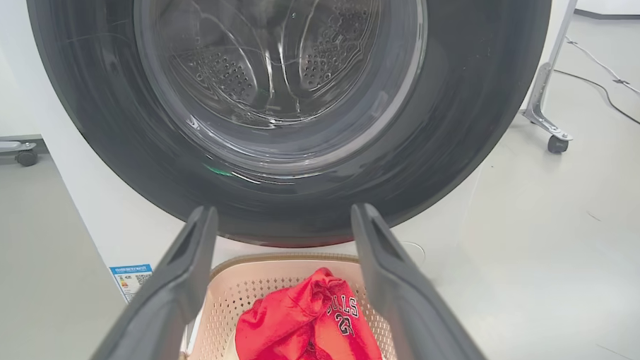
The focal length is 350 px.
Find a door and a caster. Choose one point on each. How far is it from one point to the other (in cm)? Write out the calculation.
Door: pixel (74, 84), depth ≈ 34.4 cm
Caster: pixel (25, 158), depth ≈ 102.0 cm
Gap in the image plane ≈ 56.4 cm
Depth gap = 102.0 - 34.4 = 67.6 cm
Total distance = sqrt(gap in the image plane^2 + depth gap^2) = sqrt(56.4^2 + 67.6^2) = 88.0 cm
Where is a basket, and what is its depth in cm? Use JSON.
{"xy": [250, 267], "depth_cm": 52.3}
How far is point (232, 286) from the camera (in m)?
0.526
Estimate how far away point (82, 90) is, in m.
0.348
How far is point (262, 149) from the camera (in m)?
0.444
